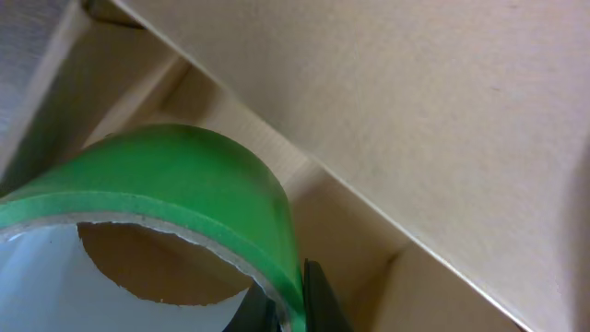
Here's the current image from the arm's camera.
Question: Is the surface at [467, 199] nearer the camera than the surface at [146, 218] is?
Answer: No.

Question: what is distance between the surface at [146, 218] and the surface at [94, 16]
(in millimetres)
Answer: ~48 millimetres.

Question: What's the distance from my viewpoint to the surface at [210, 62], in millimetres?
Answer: ~73 millimetres.

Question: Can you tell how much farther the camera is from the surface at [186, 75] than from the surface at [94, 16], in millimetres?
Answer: ~98 millimetres.

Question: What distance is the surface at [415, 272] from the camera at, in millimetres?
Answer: ~192 millimetres.

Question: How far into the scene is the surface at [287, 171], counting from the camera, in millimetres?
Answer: ~187 millimetres.

